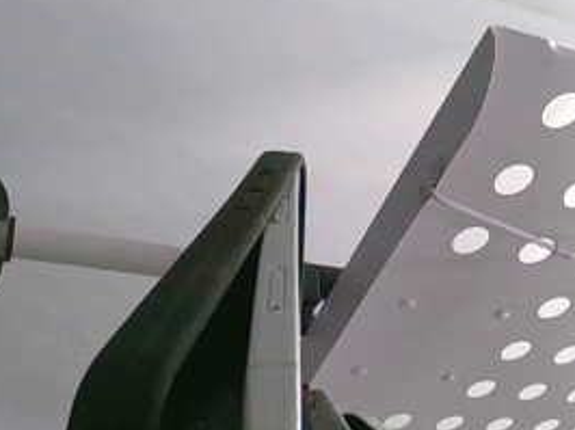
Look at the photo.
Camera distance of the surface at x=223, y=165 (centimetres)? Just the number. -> 82.1
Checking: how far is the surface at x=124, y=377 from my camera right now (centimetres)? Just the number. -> 12.4
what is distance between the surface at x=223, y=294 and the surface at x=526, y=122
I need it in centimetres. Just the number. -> 27.5
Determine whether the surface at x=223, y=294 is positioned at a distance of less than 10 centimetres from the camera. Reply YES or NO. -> NO
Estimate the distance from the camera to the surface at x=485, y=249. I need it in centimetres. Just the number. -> 45.3
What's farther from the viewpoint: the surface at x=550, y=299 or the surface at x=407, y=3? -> surface at x=407, y=3
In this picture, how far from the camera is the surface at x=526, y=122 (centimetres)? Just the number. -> 39.0
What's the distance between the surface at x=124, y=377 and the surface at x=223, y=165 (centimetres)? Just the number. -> 70.2
